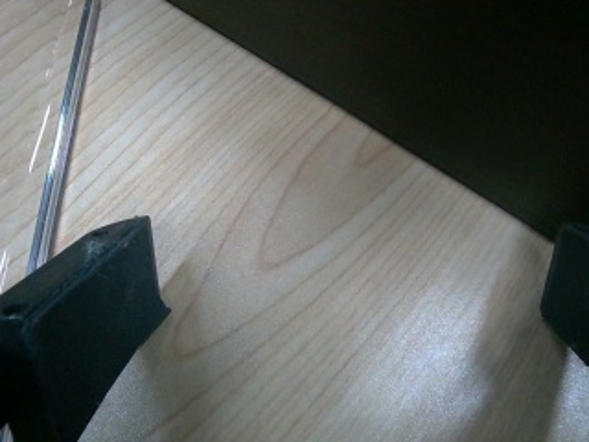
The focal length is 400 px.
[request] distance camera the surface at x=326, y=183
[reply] 109 mm
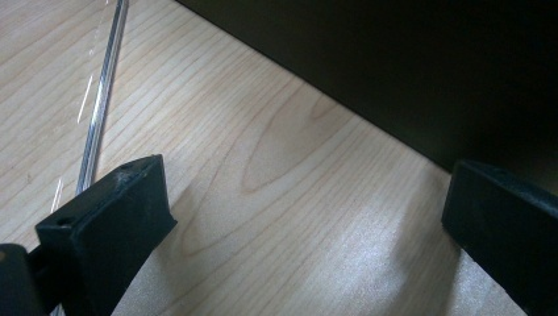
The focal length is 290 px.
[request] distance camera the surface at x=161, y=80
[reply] 119 mm
